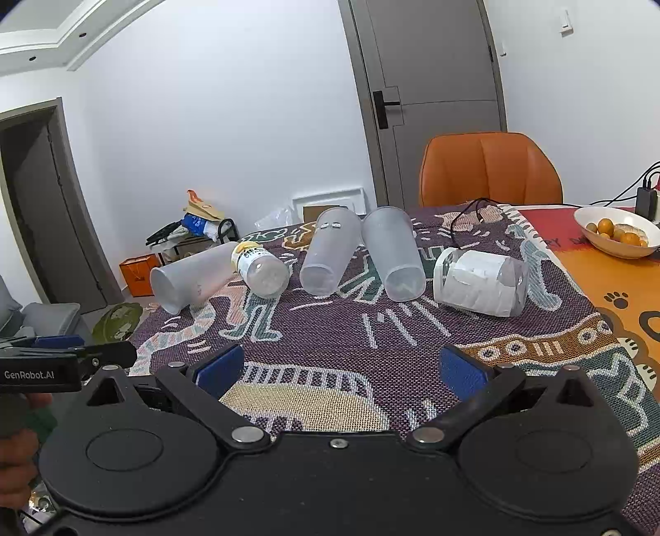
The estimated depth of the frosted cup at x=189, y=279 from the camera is 0.44 metres.
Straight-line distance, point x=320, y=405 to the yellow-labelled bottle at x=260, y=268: 0.22 metres.
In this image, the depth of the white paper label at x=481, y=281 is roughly 0.29 metres.
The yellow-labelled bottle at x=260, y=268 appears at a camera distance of 0.42 metres.
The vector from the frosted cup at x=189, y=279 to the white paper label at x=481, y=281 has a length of 0.41 metres.
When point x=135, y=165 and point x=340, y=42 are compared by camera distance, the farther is point x=135, y=165.
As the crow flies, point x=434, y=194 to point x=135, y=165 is 2.14 metres.
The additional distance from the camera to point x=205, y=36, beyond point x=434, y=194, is 0.58 metres.
